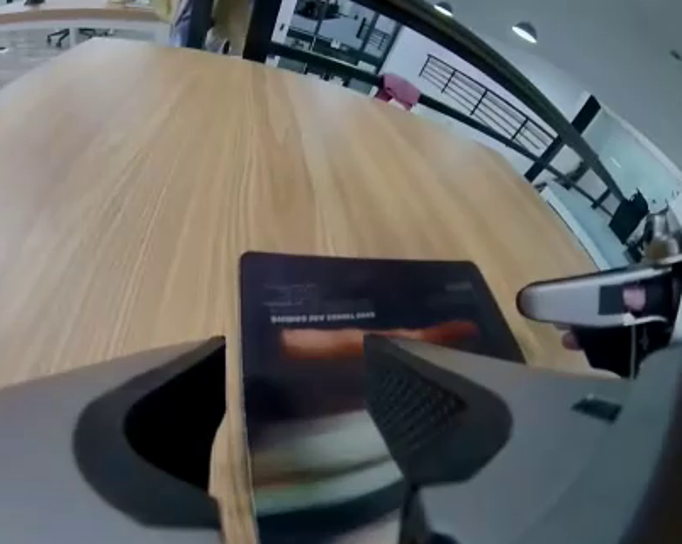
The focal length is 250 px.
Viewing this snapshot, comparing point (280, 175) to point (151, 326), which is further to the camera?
point (280, 175)

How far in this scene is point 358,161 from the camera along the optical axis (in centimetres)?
28.8

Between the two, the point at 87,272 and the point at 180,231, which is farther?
the point at 180,231

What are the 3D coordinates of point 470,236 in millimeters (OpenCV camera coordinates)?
(161, -38, 305)

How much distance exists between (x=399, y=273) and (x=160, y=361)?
0.583 feet

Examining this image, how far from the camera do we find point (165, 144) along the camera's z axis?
0.168 m

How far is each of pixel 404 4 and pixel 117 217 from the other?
70.9 centimetres

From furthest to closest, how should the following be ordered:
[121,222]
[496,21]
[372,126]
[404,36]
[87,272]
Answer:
[404,36] → [496,21] → [372,126] → [121,222] → [87,272]

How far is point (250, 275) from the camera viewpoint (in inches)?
5.84

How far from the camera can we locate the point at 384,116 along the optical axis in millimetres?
443

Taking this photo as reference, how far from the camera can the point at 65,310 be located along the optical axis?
8.5cm

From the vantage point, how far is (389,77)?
56.2cm

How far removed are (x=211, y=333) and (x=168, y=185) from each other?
4.48 inches

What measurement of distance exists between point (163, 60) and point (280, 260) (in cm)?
39.7

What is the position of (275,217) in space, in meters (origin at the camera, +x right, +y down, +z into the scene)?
(-0.049, -0.040, 0.183)

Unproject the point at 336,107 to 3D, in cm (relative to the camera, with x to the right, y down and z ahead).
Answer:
(0.1, -27.4, 37.1)

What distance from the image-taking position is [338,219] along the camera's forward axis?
8.43 inches

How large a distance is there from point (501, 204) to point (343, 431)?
469 mm

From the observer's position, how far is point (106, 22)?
32.8 cm

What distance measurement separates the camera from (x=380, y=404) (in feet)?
0.317

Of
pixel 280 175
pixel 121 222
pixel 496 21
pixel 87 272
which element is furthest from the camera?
pixel 496 21

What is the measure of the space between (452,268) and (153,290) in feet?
0.800
